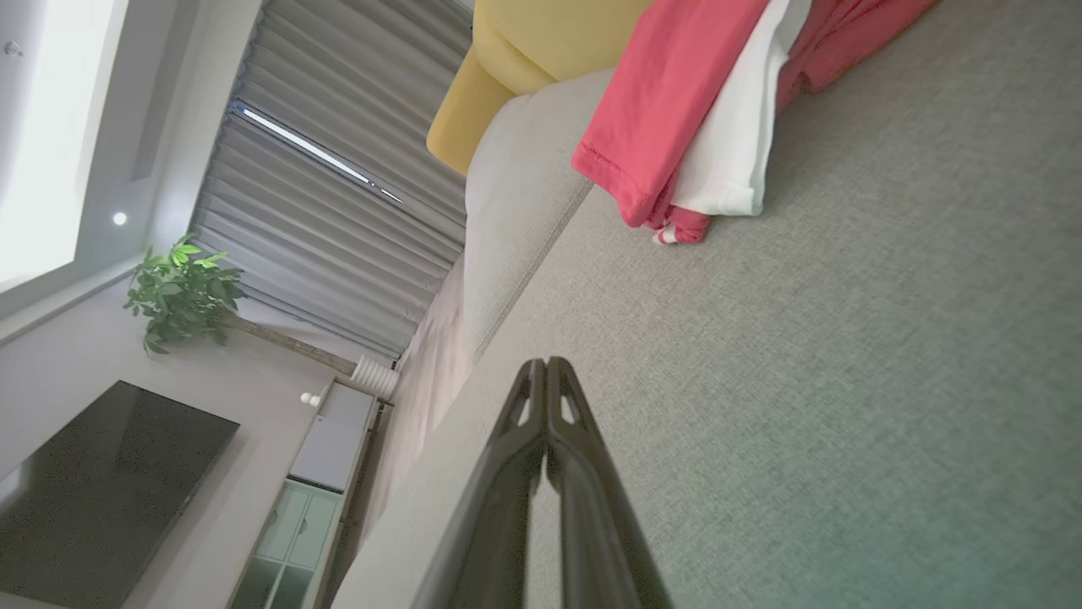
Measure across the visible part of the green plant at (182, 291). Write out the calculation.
Actual size ≈ 67.1 cm
Edges: (175, 244), (190, 340)
Apparent size = √((190 - 175)² + (340 - 244)²) = 97 px
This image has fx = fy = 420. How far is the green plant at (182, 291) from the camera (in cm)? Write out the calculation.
Depth = focal length × actual size / apparent size = 420 × 67.1 / 97 = 290.5 cm
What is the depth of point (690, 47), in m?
0.213
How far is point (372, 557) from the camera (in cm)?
48.3
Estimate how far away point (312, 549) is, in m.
1.986
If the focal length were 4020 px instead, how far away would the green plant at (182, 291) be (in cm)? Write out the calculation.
Depth = focal length × actual size / apparent size = 4020 × 67.1 / 97 = 2780.8 cm
